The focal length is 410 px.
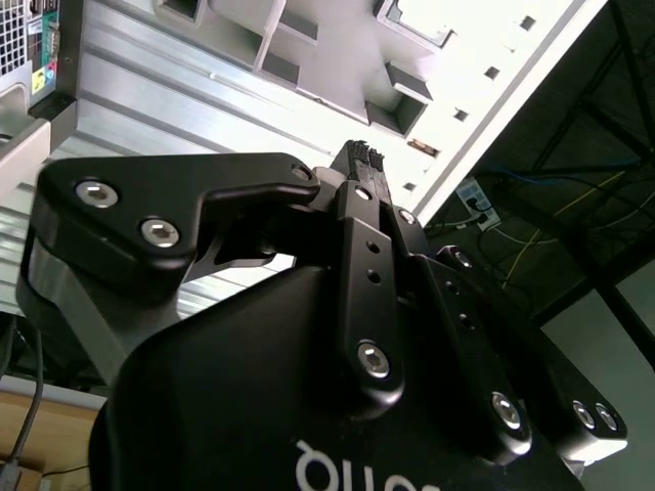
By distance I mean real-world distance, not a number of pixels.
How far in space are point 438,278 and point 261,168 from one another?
0.183ft

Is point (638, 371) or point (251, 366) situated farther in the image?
point (638, 371)

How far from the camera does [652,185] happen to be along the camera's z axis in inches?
52.66

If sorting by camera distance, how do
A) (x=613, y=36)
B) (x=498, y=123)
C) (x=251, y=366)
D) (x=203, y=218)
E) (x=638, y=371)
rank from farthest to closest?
(x=638, y=371)
(x=613, y=36)
(x=498, y=123)
(x=203, y=218)
(x=251, y=366)

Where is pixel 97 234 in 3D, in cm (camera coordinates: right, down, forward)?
(-3.9, -0.2, 7.0)

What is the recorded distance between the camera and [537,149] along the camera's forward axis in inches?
49.56

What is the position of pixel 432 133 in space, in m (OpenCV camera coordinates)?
(0.094, -0.097, 0.354)

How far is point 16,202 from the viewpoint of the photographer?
389mm

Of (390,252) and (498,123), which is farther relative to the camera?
(498,123)

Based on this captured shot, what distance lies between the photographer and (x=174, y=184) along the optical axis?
8.8 cm

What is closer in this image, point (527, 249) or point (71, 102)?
point (71, 102)

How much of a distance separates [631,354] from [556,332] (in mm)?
315

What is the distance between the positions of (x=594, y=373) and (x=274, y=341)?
6.013ft

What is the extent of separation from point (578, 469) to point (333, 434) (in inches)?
2.69

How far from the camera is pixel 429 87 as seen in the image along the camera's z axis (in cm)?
32.5

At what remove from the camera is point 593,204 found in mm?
1378

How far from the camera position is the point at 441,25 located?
0.28m

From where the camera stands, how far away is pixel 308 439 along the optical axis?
2.42 inches

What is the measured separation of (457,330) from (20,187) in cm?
43.6

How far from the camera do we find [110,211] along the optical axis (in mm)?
73

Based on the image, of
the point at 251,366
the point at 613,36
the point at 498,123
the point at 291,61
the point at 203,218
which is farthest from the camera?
the point at 613,36

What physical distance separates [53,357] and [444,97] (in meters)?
2.12

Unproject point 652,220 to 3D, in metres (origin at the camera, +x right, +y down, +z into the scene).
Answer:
(1.166, -0.085, 1.427)
